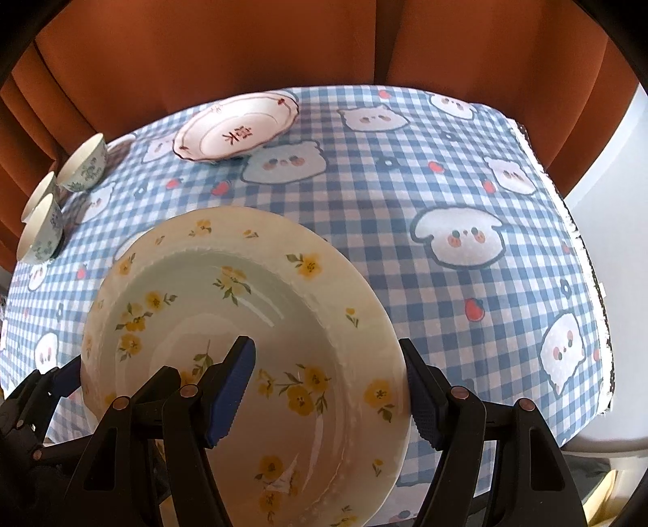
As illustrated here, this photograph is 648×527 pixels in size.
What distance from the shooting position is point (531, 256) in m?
0.22

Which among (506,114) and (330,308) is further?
(506,114)

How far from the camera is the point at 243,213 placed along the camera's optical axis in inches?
4.78

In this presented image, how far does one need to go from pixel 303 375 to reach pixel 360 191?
0.661ft

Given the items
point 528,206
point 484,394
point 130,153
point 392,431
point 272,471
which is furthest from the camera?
point 130,153

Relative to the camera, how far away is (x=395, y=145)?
11.28 inches

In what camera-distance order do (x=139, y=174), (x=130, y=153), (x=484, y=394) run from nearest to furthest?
(x=484, y=394) < (x=139, y=174) < (x=130, y=153)

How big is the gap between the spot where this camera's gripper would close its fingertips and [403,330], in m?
0.09

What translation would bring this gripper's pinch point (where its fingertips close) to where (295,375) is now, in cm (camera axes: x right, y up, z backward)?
(-1.4, -1.1, 1.4)

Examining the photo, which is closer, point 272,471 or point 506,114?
point 272,471

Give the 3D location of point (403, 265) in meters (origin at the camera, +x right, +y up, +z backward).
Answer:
(0.073, 0.012, -0.216)

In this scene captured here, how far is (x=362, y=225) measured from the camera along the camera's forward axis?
23.3 cm

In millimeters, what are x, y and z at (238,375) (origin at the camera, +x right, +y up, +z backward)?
(-34, -39, -91)

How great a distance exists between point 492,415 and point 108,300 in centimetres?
20.4

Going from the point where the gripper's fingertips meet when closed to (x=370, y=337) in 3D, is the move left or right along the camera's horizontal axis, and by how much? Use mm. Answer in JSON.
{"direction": "right", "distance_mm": 18}

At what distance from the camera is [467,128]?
320 mm

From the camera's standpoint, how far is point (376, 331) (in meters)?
0.10

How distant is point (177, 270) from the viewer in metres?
0.12

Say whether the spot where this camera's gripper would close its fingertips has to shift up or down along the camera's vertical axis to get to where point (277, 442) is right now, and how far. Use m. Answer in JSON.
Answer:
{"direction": "down", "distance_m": 0.050}

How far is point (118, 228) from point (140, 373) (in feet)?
0.77

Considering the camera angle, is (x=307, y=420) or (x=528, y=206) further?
(x=528, y=206)

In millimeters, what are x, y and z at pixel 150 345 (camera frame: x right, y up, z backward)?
(-110, -43, -128)

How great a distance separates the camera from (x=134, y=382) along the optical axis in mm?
119

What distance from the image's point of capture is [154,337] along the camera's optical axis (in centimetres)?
12.9

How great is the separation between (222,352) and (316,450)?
0.07 m

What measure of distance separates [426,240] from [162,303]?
228 millimetres

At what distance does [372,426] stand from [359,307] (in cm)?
4.9
